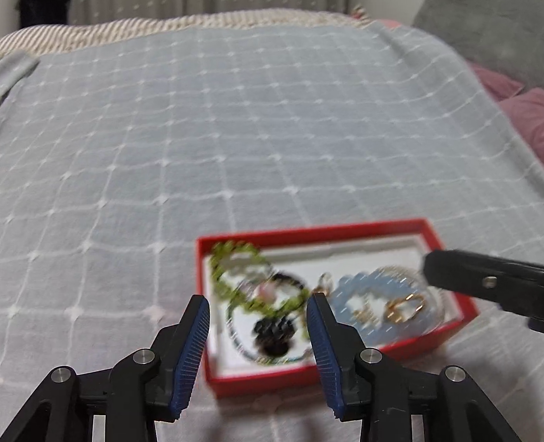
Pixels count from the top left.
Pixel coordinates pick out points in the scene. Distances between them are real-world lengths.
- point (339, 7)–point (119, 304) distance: 229.1 cm
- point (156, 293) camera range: 21.0 cm
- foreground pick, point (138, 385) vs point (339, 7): Point (138, 385)
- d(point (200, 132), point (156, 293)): 28.0 cm
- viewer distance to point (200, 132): 41.2 cm
